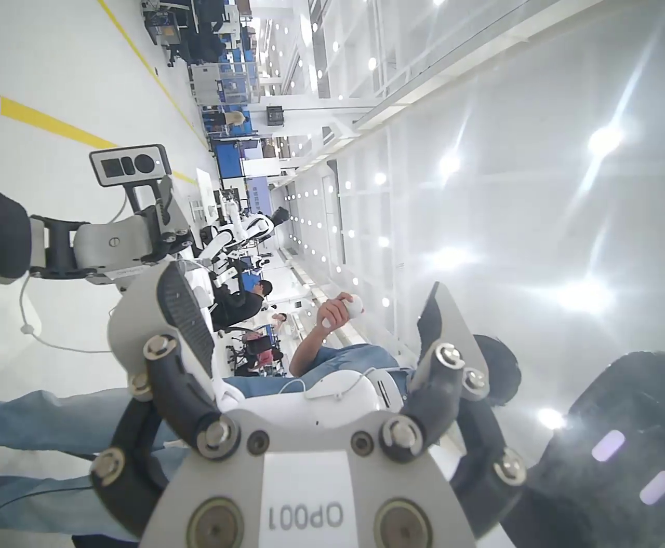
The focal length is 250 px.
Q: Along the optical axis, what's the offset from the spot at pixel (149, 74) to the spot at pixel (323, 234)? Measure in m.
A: 5.3 m
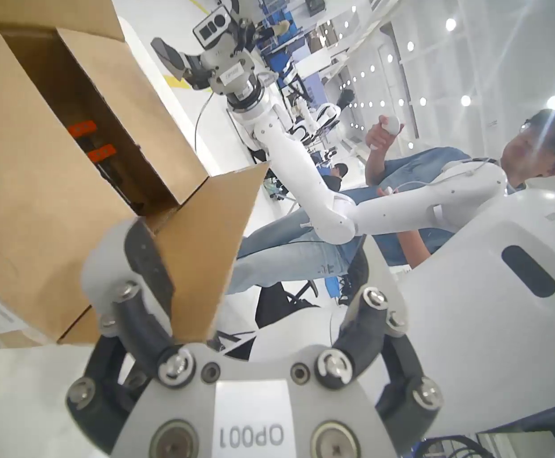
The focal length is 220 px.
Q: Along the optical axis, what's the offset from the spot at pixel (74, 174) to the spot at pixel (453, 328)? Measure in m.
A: 0.1 m
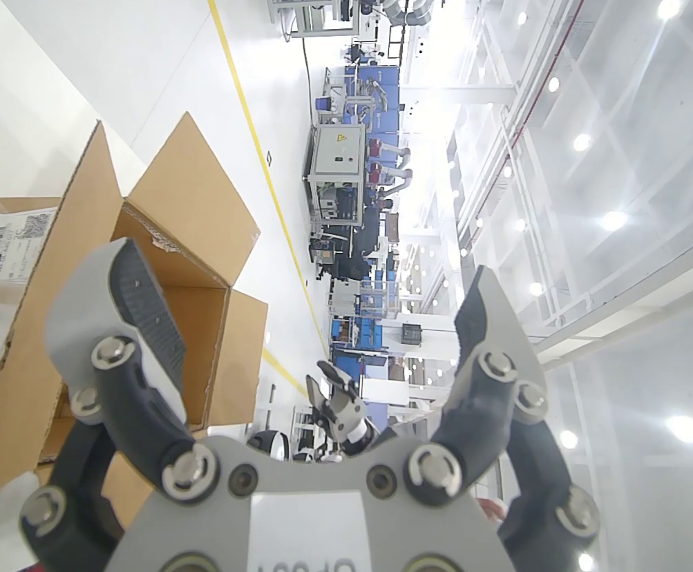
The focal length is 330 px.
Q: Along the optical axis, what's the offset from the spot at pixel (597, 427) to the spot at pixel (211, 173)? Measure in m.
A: -3.9 m
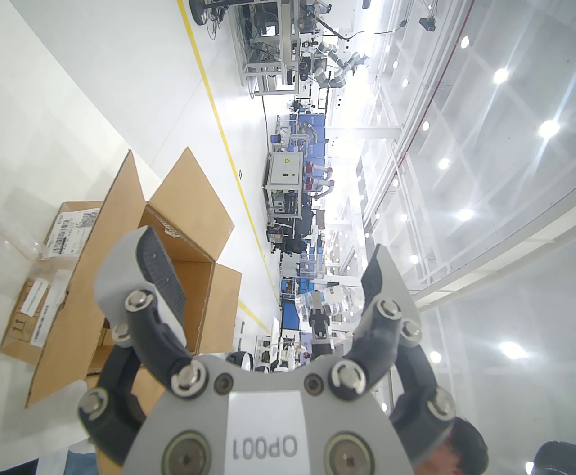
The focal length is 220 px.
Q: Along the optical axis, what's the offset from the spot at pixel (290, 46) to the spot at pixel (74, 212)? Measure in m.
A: -2.4 m
